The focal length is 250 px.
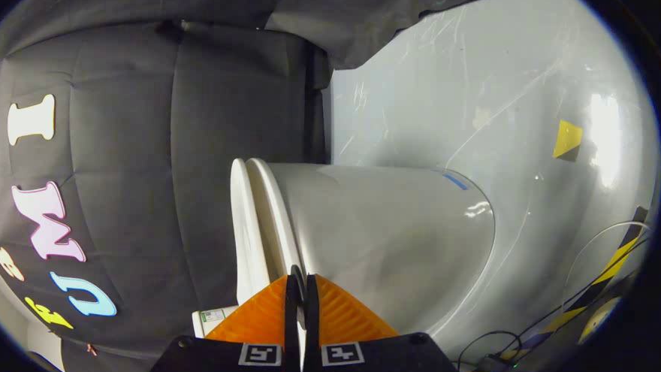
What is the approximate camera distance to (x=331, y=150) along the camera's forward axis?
847mm

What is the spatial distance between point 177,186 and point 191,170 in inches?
2.73

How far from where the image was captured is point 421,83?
17.31 inches

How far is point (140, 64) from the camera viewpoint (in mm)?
437

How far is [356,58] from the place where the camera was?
62.0 cm

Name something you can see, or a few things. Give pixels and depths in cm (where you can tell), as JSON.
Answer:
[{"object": "bowl", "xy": [396, 240]}, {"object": "yellow marker", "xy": [567, 139]}, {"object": "small white box", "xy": [212, 319], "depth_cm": 43.8}, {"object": "seat", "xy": [278, 225]}, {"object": "glossy pale floor", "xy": [494, 90], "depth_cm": 29.2}]

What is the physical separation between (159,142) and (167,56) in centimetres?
28.3

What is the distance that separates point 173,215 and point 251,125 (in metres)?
0.39

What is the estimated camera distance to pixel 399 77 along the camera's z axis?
0.49 meters

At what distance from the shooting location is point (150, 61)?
450 mm

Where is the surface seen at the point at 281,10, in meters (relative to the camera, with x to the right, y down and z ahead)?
(-0.116, -0.543, 0.488)

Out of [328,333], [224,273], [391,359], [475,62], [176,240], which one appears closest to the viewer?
[391,359]

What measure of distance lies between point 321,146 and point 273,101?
0.857 ft

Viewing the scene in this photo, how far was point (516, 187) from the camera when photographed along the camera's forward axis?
28.4 cm

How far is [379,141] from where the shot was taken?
1.956 ft

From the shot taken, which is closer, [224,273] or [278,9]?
[278,9]

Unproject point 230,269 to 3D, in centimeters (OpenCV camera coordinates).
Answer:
(-34.8, 34.5, 78.0)

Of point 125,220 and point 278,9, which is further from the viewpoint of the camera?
point 125,220
